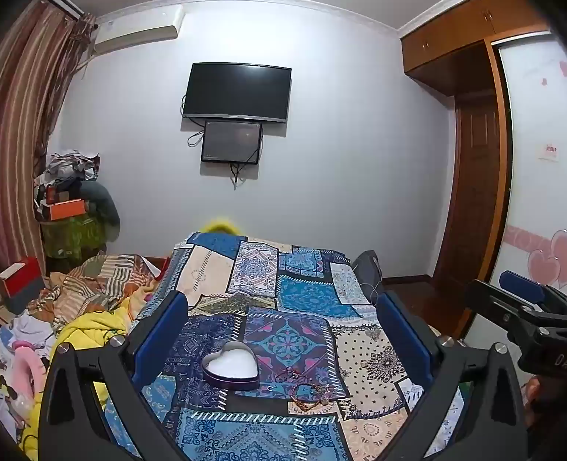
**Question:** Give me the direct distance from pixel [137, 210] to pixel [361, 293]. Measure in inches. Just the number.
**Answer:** 63

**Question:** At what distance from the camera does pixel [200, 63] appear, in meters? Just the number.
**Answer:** 1.20

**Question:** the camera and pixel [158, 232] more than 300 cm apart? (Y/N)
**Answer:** N

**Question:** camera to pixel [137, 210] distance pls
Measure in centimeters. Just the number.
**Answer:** 146

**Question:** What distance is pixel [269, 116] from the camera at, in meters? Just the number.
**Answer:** 1.39

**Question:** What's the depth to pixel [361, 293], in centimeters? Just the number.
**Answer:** 82

